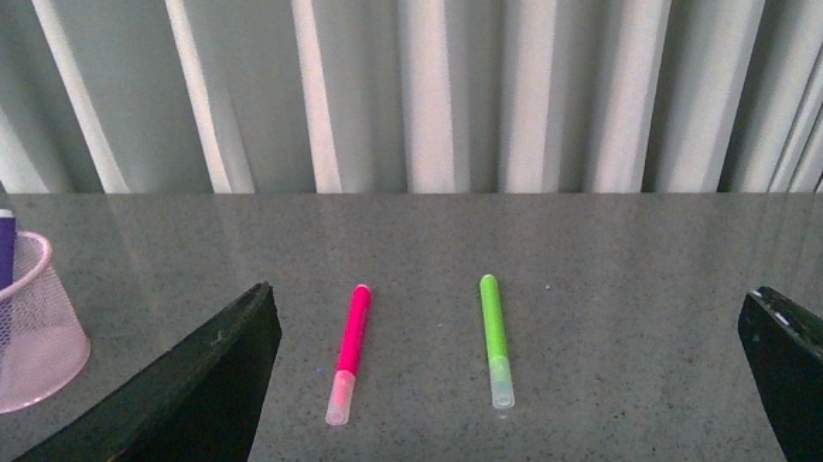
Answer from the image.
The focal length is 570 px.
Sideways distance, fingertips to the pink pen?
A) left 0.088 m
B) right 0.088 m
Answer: A
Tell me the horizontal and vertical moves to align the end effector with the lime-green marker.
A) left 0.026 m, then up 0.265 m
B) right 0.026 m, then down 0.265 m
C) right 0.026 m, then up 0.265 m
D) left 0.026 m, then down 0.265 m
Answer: B
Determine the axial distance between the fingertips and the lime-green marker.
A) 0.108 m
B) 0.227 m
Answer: B
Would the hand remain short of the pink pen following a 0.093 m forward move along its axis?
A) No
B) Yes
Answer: B
